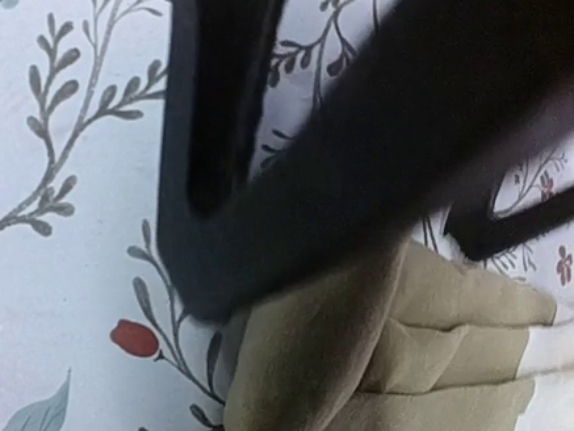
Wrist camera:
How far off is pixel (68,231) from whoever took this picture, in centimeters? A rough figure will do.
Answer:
About 8 cm.
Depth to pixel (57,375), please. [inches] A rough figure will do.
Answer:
About 3 in.
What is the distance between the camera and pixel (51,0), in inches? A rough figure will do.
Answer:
About 3 in.
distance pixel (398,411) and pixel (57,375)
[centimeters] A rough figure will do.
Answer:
About 8 cm.
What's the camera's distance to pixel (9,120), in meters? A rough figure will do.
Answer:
About 0.08 m.
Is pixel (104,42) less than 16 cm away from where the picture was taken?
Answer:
Yes.
